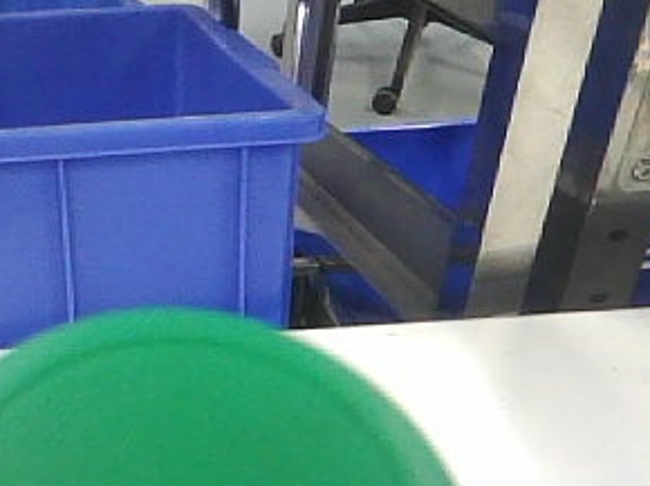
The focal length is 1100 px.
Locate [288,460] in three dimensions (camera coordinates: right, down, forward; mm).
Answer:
(-3, 17, 84)

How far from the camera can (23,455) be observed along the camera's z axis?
0.080m

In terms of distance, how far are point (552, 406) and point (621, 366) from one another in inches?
2.34

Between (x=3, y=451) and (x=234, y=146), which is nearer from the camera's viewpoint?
(x=3, y=451)

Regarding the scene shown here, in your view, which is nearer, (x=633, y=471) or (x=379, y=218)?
(x=633, y=471)

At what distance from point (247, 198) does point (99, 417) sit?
53.1cm

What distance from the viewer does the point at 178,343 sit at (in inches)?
3.56

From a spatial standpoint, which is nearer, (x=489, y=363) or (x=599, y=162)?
(x=489, y=363)

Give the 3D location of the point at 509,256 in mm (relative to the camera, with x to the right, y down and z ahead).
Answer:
(108, 9, 685)

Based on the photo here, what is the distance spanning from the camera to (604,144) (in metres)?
0.696

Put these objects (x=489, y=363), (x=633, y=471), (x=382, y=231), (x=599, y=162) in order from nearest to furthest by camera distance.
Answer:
(x=633, y=471) → (x=489, y=363) → (x=599, y=162) → (x=382, y=231)

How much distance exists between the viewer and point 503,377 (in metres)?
0.616

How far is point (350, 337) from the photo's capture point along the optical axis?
0.633 metres

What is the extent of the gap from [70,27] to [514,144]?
395 mm

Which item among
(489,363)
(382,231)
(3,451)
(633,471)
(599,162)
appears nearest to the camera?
(3,451)

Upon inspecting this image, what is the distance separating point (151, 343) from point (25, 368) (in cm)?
1.1

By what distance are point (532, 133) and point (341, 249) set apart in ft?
1.032

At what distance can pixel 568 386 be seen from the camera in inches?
24.18

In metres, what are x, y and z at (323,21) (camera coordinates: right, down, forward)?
(-0.004, -0.248, 1.275)

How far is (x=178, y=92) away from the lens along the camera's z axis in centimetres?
86.8

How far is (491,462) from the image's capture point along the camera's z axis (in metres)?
0.555

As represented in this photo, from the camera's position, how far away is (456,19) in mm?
933

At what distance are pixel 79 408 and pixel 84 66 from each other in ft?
2.716
